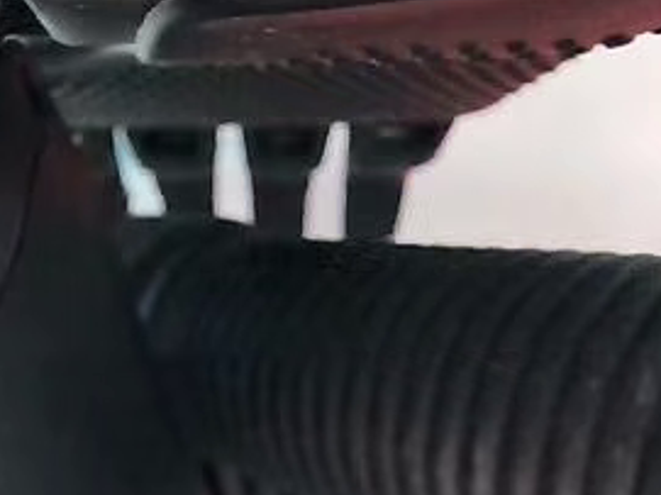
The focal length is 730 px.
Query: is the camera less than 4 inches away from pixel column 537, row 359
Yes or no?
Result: Yes
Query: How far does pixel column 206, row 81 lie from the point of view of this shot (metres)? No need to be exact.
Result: It's 0.08 metres away.
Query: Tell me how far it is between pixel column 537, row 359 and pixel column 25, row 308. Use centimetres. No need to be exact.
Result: Around 4 centimetres.
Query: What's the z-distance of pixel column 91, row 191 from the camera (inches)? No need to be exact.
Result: 3 inches.
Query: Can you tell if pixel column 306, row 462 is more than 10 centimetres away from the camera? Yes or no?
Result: No
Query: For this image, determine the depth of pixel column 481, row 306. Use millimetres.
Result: Around 63 millimetres.
